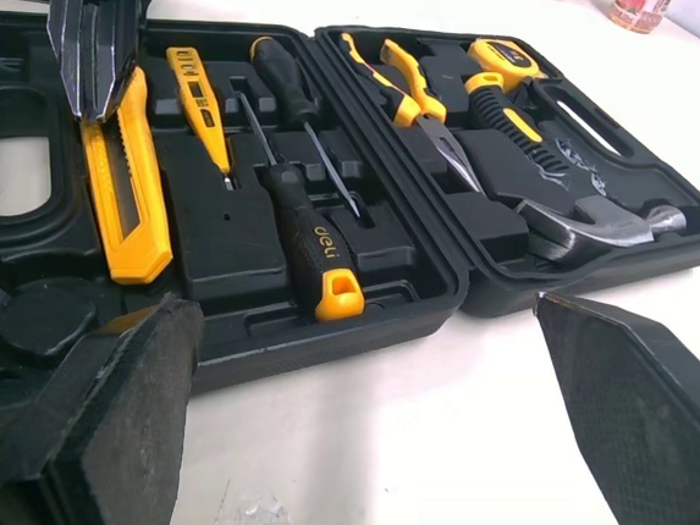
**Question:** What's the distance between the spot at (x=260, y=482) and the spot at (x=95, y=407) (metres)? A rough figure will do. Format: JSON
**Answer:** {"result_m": 0.10}

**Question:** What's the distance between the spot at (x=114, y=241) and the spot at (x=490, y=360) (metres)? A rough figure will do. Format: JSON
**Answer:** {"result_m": 0.15}

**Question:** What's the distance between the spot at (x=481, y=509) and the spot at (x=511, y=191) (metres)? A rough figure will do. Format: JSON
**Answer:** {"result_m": 0.15}

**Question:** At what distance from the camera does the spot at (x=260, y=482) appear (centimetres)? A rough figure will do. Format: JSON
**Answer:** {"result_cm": 15}

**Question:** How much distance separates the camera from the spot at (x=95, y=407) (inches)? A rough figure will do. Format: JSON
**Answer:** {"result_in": 2}

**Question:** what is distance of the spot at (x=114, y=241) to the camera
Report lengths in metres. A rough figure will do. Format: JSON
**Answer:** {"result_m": 0.17}

